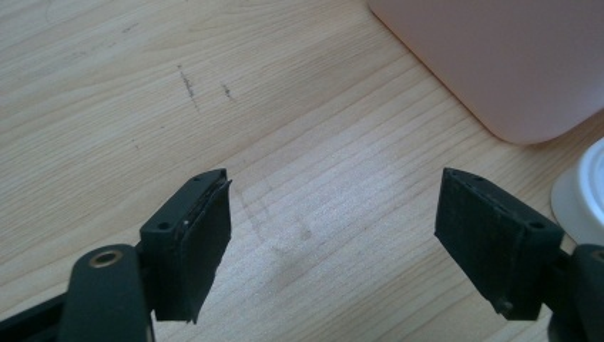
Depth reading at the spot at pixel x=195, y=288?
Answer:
About 7.4 cm
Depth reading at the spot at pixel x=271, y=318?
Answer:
About 14.3 cm
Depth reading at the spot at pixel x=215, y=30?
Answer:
About 21.4 cm
